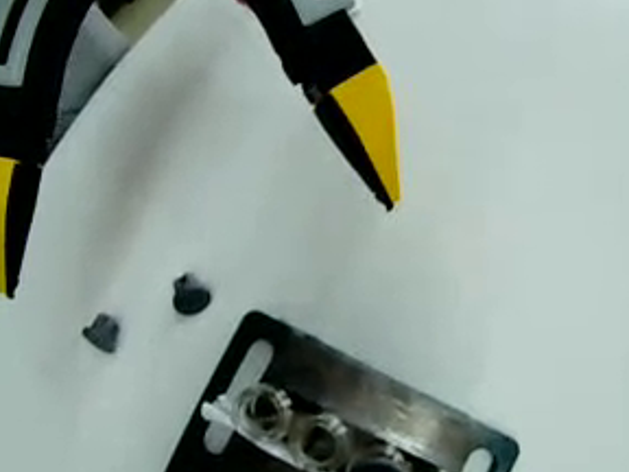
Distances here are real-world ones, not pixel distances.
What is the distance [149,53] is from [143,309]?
17.0cm

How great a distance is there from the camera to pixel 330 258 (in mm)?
221

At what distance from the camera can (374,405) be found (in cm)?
15.5

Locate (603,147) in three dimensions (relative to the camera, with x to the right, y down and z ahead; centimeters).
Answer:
(16.4, -5.4, 22.6)

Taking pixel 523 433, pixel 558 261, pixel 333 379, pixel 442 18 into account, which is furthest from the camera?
pixel 442 18

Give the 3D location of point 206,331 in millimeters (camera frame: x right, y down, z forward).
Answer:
(-53, 45, 217)

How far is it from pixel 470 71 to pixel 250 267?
16.8 centimetres

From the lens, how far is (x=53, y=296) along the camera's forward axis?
23.3 centimetres

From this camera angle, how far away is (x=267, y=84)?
10.23 inches

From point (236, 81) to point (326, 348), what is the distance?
0.564ft

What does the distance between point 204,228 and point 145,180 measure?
0.050 metres

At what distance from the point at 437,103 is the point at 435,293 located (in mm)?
107

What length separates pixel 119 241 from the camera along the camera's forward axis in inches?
9.38

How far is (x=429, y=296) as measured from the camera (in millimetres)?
210

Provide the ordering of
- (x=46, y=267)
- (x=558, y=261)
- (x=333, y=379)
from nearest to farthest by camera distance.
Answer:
(x=333, y=379)
(x=558, y=261)
(x=46, y=267)

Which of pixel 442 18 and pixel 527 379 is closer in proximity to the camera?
pixel 527 379

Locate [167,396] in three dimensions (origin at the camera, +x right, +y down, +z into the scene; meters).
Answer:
(-0.073, 0.076, 0.208)

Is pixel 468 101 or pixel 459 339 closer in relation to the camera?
pixel 459 339

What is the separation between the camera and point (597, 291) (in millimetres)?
200

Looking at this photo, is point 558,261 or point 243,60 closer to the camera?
point 558,261

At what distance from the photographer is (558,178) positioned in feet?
0.730

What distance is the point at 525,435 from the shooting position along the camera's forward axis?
0.601 feet

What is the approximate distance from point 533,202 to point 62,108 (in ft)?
1.006
